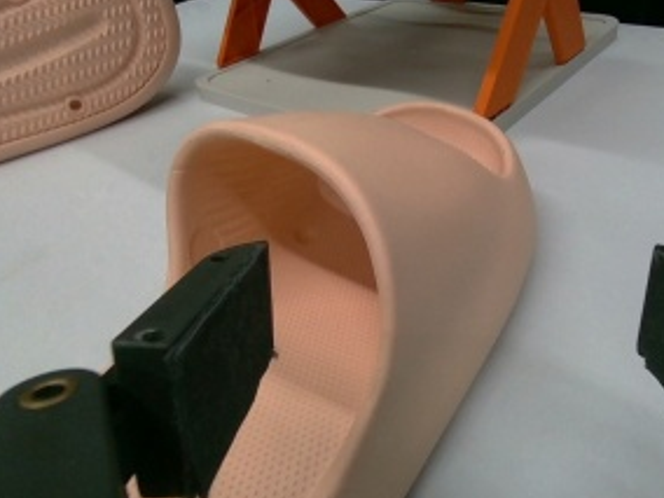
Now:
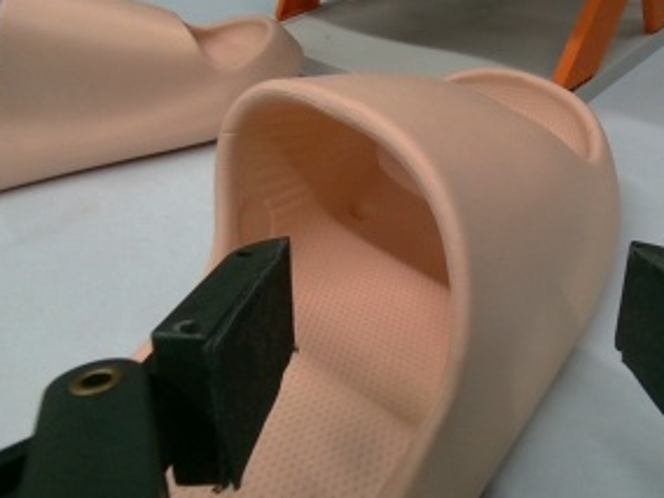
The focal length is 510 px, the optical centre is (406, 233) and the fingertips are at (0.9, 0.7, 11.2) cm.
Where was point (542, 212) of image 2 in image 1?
[458, 220]
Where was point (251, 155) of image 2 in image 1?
[199, 190]
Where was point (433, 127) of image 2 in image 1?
[359, 155]
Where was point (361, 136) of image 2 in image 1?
[299, 168]
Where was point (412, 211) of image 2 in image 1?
[352, 233]
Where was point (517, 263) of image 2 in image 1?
[437, 264]
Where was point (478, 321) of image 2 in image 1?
[403, 314]
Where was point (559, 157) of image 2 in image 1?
[475, 175]
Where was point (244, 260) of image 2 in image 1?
[218, 265]
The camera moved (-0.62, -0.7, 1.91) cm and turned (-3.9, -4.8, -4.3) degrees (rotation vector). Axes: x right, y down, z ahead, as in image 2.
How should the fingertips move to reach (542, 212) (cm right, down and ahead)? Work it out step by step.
Same point in image 1: (458, 220)
Lens distortion: small
Corrected for the turn = (458, 220) rotated by (3.9, 4.8, 4.3) degrees = (504, 190)
Parallax in x = 504 - 542 = -38 px
Pixels from centre = 504 - 406 = 98 px
Depth = (focal length * move right - pixels from centre * move ahead) / parallax = (510 * (-0.62) - 98 * 1.91) / (-38) = (-316.2 - 187.18) / (-38) = -503.38 / (-38) = 13.2 cm
Right of the camera = (x - centre x) * depth / focal length = (542 - 406) * 13.2 / 510 = 3.5 cm
Down from the camera = (y - centre y) * depth / focal length = (212 - 233) * 13.2 / 510 = -0.5 cm
From the fingertips = (right, down, depth) - fingertips = (3.5, -0.5, 13.2) - (0.9, 0.7, 11.2) = (2.6, -1.2, 2.0) cm
Between the fingers? no
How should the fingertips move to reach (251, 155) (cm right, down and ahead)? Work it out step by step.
Same point in image 1: (199, 190)
Lens distortion: small
Corrected for the turn = (199, 190) rotated by (3.9, 4.8, 4.3) degrees = (251, 143)
Parallax in y = 143 - 155 = -12 px
Pixels from centre = 143 - 233 = -90 px
Depth = (focal length * move down - pixels from centre * move ahead) / parallax = (510 * (-0.7) - (-90) * 1.91) / (-12) = (-357 - (-171.9)) / (-12) = -185.1 / (-12) = 15.4 cm
Right of the camera = (x - centre x) * depth / focal length = (251 - 406) * 15.4 / 510 = -4.7 cm
Down from the camera = (y - centre y) * depth / focal length = (155 - 233) * 15.4 / 510 = -2.4 cm
From the fingertips = (right, down, depth) - fingertips = (-4.7, -2.4, 15.4) - (0.9, 0.7, 11.2) = (-5.6, -3.1, 4.2) cm
Between the fingers? no
